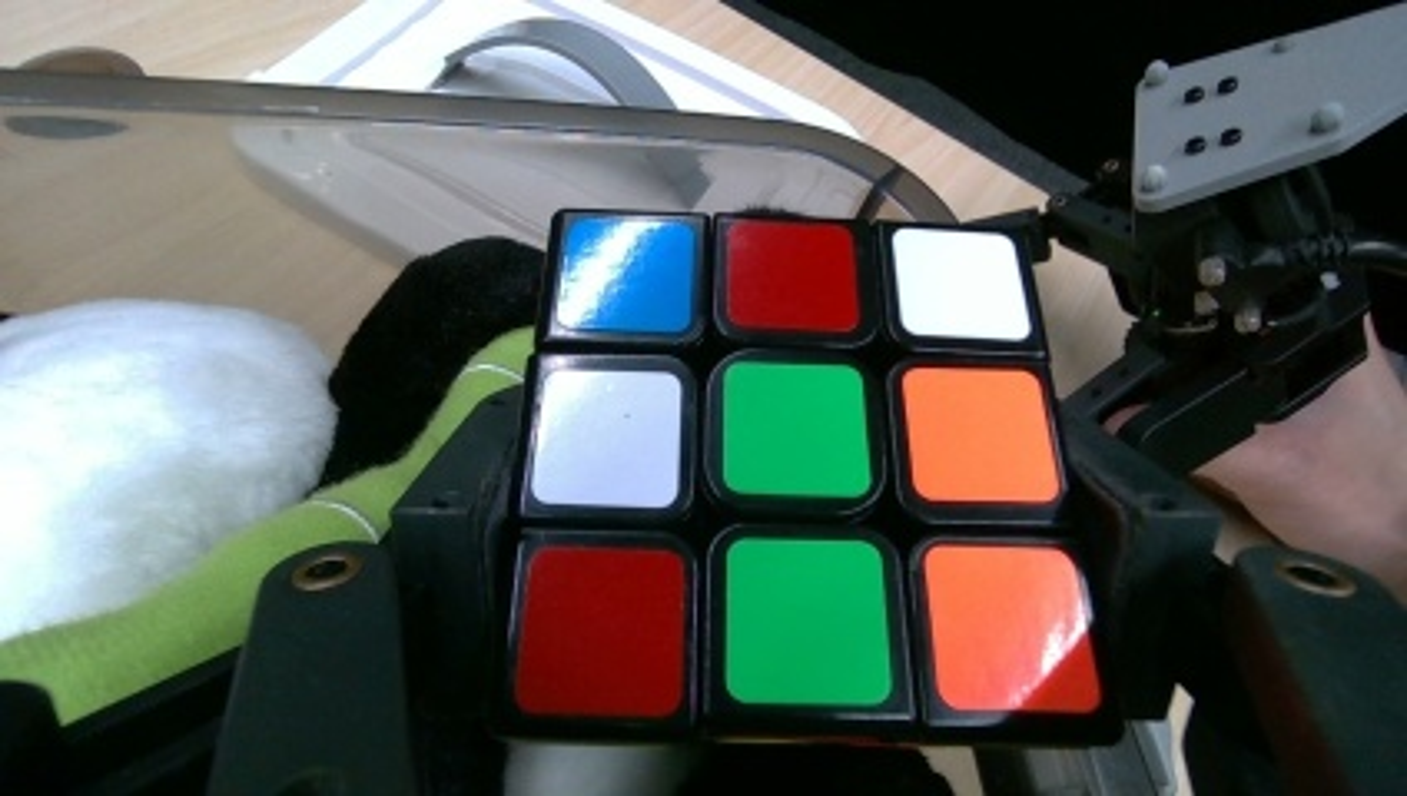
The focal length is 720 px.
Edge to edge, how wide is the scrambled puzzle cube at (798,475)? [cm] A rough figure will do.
6 cm
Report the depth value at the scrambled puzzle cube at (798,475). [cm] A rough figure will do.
8 cm
